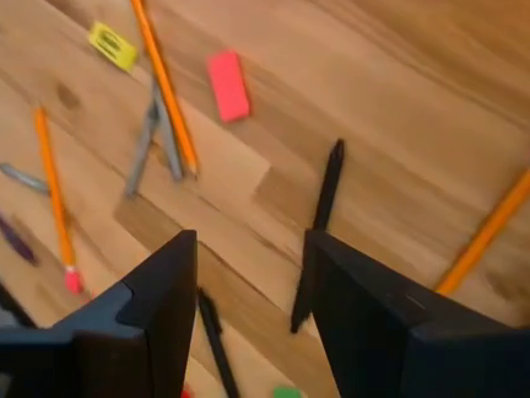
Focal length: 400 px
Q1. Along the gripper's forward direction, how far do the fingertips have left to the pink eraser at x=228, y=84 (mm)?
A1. Roughly 203 mm.

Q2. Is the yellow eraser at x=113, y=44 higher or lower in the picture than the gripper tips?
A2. Higher.

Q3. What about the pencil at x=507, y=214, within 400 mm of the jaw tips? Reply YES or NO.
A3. YES.

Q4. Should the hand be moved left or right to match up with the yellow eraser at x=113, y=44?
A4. Left.

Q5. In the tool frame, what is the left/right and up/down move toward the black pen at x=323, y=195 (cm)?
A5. 6.2 cm to the right, 5.1 cm down.

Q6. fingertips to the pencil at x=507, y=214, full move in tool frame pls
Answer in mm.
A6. 153 mm to the right, 41 mm down, 105 mm forward.

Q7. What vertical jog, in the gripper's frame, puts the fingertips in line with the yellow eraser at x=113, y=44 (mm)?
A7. 43 mm up.

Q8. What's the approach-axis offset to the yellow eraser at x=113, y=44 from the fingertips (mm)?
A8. Roughly 262 mm.

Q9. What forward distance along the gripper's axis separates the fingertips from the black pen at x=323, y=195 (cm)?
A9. Roughly 15.5 cm.

